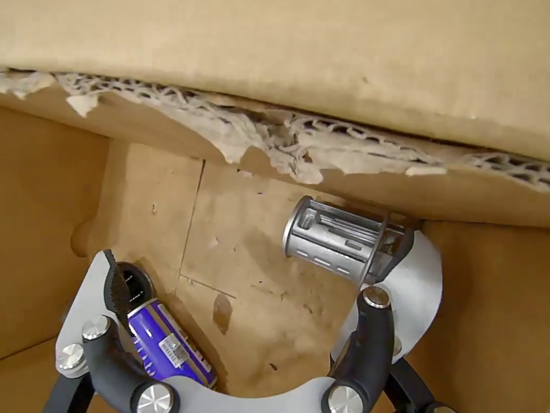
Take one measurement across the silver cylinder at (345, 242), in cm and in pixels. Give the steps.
Real span ≈ 3.8 cm
Edge pixels: (333, 271), (358, 214)
Span in the image = √((358 - 333)² + (271 - 214)²) = 62 px
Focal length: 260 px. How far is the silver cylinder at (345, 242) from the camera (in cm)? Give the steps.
Depth = focal length × real span / span in the image = 260 × 3.8 / 62 = 15.9 cm
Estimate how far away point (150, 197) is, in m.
0.250
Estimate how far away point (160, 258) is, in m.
0.253
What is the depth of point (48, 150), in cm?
20.9
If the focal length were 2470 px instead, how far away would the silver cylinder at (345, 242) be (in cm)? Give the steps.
Depth = focal length × real span / span in the image = 2470 × 3.8 / 62 = 151.4 cm
